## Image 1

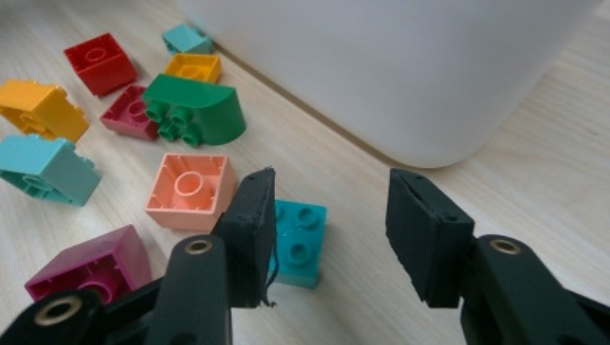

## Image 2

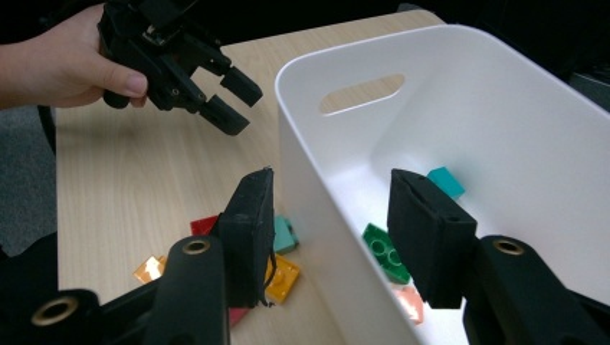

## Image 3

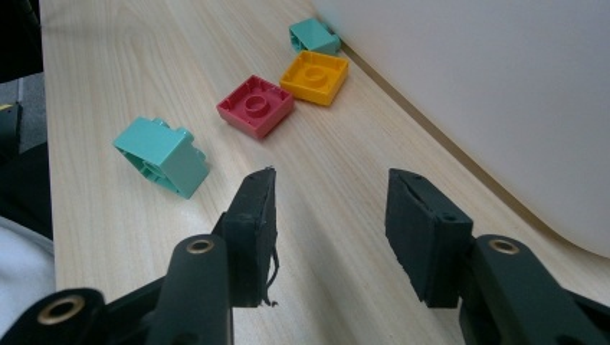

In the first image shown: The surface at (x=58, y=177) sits 14.8 centimeters from the camera.
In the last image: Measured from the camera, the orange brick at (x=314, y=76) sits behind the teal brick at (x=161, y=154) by 5.5 centimeters.
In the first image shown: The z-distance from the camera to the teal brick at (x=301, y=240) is 12.9 centimeters.
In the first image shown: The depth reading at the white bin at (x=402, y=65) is 11.6 centimeters.
